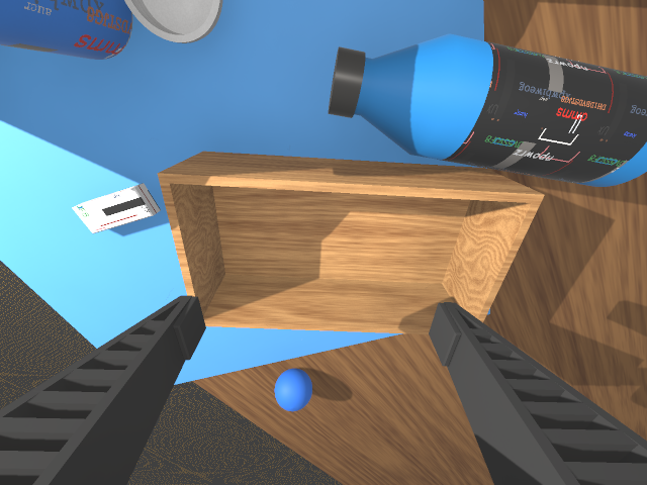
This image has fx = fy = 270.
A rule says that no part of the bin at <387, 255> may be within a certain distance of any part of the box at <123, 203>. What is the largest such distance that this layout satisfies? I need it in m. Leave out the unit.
0.04
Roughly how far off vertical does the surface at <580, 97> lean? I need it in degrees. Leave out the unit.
67
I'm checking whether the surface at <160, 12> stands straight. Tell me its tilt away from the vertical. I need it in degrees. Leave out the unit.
90
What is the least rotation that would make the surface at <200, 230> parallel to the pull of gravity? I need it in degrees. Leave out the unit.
0
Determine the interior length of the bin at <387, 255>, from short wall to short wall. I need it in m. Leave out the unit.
0.19
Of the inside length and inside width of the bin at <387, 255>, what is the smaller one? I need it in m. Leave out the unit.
0.09
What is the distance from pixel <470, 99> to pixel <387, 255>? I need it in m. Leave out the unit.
0.12
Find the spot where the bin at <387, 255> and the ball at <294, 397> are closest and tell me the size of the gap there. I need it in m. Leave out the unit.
0.11
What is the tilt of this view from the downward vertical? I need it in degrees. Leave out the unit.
29
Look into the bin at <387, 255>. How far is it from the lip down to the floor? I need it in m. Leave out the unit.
0.05
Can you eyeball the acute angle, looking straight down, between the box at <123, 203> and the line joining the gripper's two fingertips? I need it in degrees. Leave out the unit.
18
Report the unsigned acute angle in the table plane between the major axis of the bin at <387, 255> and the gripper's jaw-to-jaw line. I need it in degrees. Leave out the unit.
2
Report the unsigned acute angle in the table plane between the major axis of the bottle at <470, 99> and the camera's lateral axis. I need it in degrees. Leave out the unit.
9
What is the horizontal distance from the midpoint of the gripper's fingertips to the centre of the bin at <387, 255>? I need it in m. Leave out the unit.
0.02
